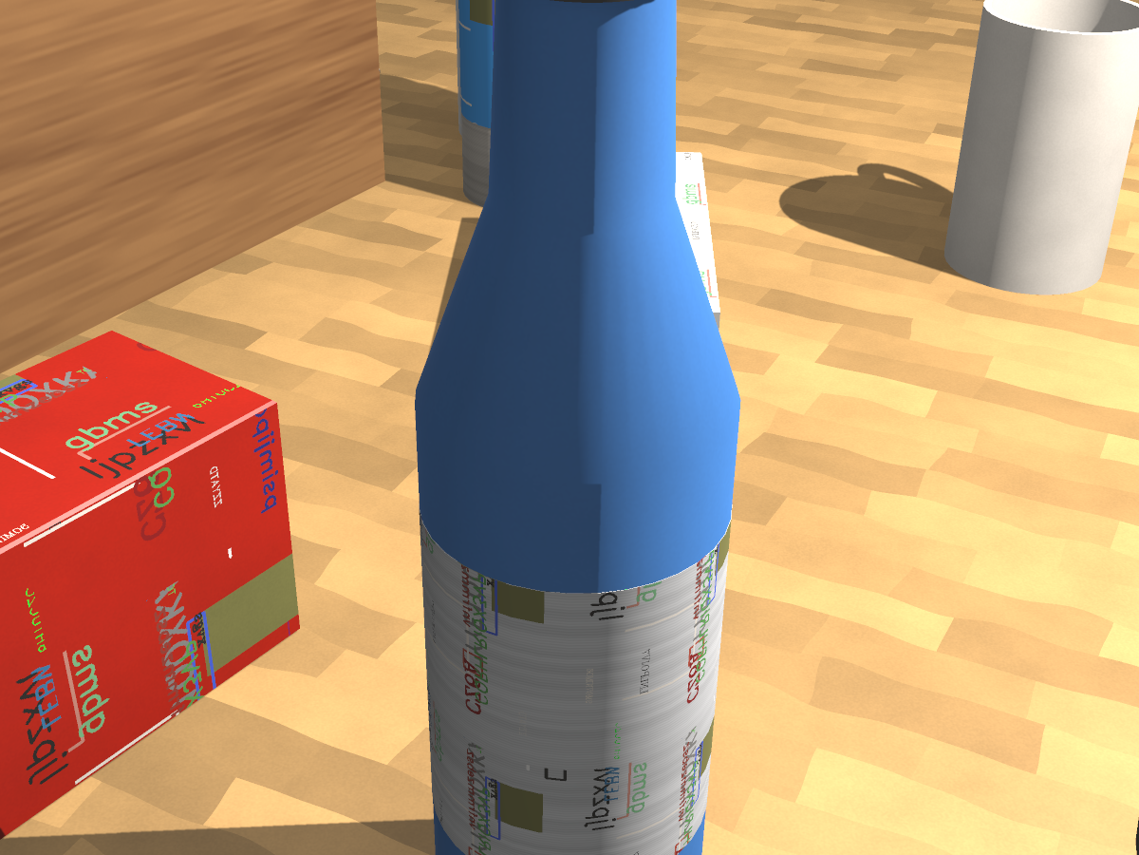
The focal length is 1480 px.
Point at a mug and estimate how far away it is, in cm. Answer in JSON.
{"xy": [1044, 143], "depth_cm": 59.6}
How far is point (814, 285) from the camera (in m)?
0.63
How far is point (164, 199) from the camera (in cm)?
60.4
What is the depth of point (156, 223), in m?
0.60
